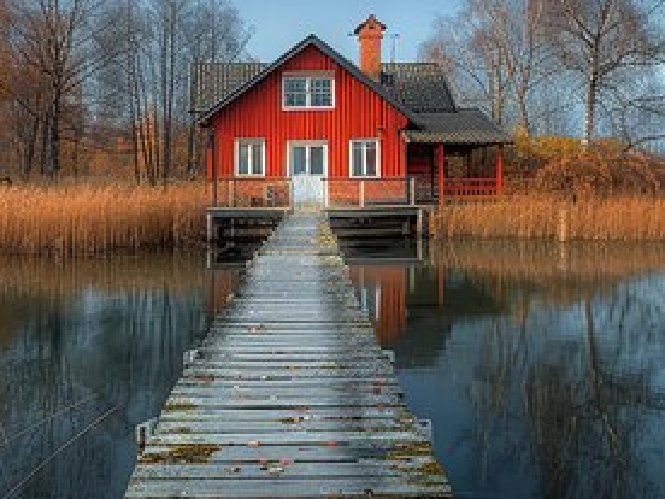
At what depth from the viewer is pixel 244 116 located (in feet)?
91.4

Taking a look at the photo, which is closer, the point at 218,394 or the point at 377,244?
the point at 218,394

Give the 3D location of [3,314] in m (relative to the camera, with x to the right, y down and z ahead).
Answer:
(-5.36, 1.06, 13.59)

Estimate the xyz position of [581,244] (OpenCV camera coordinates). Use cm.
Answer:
(713, -15, 2492)

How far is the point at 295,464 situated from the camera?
5004 mm

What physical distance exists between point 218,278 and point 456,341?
24.4ft

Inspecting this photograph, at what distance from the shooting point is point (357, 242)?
26.1 metres

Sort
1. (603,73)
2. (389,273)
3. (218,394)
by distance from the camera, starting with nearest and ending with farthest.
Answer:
(218,394)
(389,273)
(603,73)

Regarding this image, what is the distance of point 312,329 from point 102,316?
20.2 ft

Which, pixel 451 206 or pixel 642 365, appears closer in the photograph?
pixel 642 365

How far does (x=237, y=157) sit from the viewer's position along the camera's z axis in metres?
28.0

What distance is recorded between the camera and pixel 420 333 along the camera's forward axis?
41.8 feet

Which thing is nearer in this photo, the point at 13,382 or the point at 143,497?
the point at 143,497

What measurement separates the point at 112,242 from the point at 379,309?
10335mm

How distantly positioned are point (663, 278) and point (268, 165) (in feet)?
44.2

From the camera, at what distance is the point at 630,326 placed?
532 inches

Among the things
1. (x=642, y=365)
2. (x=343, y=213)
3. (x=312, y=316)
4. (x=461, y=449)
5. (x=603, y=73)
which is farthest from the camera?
(x=603, y=73)

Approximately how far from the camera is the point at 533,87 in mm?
39452

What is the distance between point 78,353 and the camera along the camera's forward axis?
1124cm

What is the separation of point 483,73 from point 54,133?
66.1 ft

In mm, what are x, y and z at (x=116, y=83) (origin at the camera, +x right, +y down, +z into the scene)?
(-10980, -8452, 42463)

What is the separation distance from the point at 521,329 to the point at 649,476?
20.0ft

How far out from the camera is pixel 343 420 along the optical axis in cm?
585
